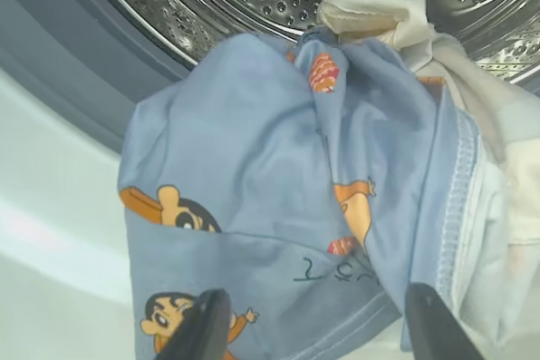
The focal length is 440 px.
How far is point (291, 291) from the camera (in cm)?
18.6
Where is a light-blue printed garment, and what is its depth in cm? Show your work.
Position in the image: (299, 155)
Edges: (133, 293), (447, 95)
Size in pixels = sqrt((447 - 133)**2 + (293 - 95)**2) = 371 px
Actual size ~ 15.1 cm
Depth = focal length * actual size / size in pixels = 440 * 15.1 / 371 = 17.9 cm
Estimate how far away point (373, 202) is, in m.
0.154
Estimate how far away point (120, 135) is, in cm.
18.7
